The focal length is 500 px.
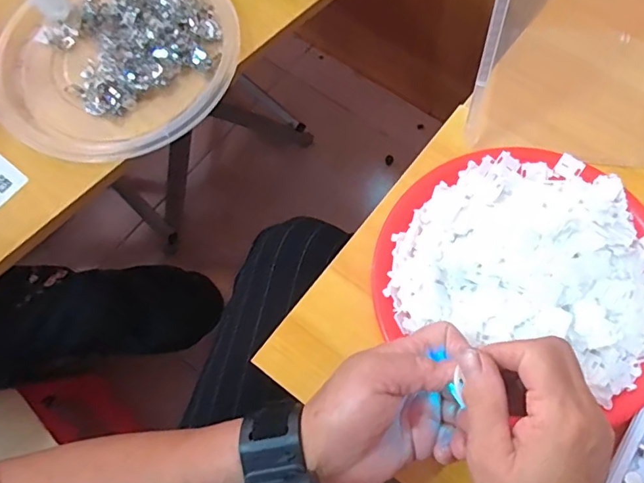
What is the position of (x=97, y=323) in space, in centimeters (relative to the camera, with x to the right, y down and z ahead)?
(-26.7, 10.1, 61.6)

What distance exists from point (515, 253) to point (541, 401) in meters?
0.15

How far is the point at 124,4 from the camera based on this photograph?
21.27 inches

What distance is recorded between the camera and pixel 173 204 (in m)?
0.92

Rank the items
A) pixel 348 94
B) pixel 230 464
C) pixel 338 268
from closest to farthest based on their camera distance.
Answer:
pixel 230 464 < pixel 338 268 < pixel 348 94

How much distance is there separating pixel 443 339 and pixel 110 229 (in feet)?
2.80

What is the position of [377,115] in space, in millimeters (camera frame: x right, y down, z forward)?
(141, -304, 1223)

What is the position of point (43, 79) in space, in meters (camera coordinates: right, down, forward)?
(-0.274, -0.159, 0.529)

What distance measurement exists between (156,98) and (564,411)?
1.461 ft

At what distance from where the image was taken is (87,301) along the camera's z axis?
0.60 metres

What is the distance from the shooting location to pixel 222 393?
1.402ft

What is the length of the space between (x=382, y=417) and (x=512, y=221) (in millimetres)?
193

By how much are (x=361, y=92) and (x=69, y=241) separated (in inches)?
27.78

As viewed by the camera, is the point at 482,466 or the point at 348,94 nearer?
the point at 482,466

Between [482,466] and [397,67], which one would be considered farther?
[397,67]

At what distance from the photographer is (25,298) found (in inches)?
23.68

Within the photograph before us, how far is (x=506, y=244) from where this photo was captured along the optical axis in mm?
369

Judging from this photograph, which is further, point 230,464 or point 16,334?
point 16,334

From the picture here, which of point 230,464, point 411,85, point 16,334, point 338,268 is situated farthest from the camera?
point 411,85

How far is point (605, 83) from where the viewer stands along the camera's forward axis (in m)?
0.45

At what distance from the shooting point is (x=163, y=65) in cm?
50.6

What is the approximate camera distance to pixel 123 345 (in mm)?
646

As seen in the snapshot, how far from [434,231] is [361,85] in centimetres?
87.0
